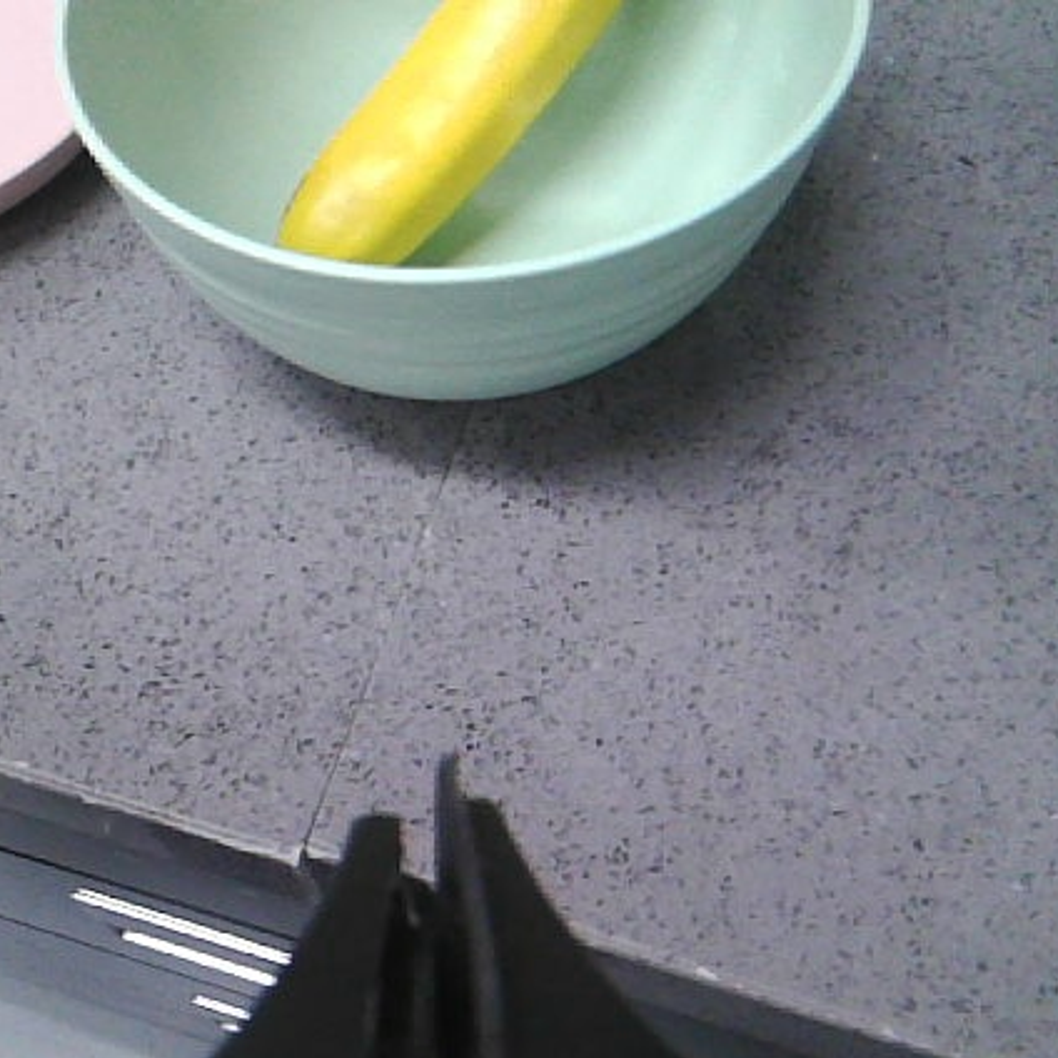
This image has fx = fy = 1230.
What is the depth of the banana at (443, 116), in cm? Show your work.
Physical span ≈ 3.9 cm
Endpoints: (390, 73), (500, 163)
Apparent span = sqrt((500 - 390)^2 + (163 - 73)^2) = 142 px
Depth = focal length * physical span / apparent span = 1230 * 3.9 / 142 = 33.8 cm
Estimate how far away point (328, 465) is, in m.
0.347
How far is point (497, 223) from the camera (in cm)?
37.7
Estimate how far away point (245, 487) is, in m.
0.345
